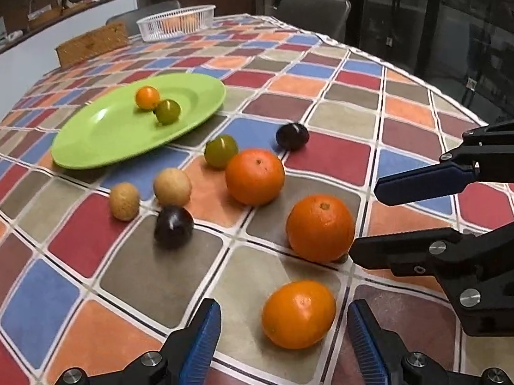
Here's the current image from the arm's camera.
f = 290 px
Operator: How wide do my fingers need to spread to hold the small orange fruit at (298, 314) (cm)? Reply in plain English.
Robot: Probably around 3.6 cm.
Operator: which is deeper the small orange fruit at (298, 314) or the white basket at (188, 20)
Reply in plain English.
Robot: My answer is the white basket.
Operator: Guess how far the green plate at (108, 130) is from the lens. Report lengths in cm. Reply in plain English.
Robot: It's 27.4 cm away.
